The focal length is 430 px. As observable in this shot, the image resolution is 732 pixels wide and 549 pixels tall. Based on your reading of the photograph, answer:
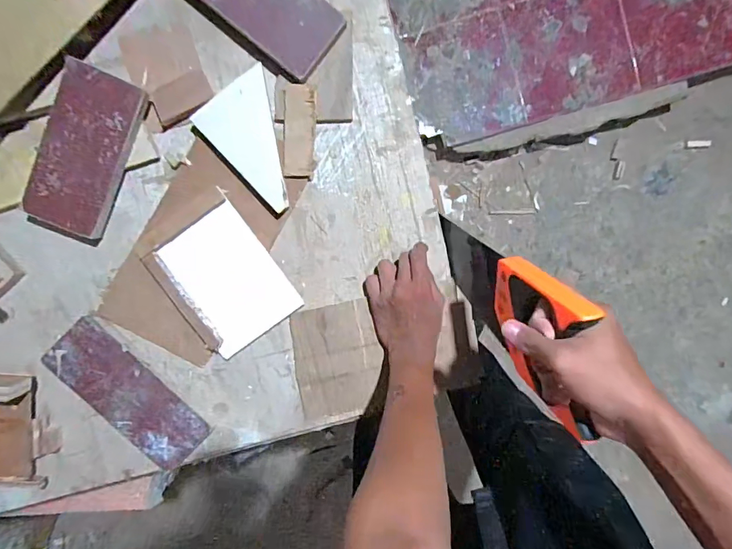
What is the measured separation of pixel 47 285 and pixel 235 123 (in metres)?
0.327

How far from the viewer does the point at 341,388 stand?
1.948 ft

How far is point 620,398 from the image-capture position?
314 mm

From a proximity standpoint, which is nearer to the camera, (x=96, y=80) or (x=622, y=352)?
(x=622, y=352)

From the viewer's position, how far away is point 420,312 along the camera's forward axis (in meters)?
0.527

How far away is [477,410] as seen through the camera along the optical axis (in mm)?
594

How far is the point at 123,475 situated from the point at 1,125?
47.5cm

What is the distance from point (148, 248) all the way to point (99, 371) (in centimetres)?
17.5

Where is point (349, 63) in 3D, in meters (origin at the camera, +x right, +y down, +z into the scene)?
(-0.021, -0.266, 0.547)

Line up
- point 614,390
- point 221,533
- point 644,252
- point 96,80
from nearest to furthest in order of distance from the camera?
point 614,390 < point 96,80 < point 644,252 < point 221,533

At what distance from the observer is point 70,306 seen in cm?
57.2

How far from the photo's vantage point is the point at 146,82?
0.536 m

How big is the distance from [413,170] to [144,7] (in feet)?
1.252

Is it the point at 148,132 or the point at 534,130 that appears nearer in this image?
the point at 148,132

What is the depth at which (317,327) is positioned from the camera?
580mm

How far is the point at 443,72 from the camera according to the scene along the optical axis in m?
1.121

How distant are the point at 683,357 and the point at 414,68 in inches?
45.47

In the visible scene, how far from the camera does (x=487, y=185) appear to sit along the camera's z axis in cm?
126.3

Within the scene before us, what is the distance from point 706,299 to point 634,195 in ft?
1.272

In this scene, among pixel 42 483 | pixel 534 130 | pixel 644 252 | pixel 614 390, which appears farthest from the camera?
pixel 644 252

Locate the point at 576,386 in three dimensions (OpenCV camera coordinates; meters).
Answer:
(0.159, 0.085, 0.327)

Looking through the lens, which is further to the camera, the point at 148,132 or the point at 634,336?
the point at 634,336

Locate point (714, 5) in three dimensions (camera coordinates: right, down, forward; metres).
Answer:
(0.899, -0.694, 1.119)
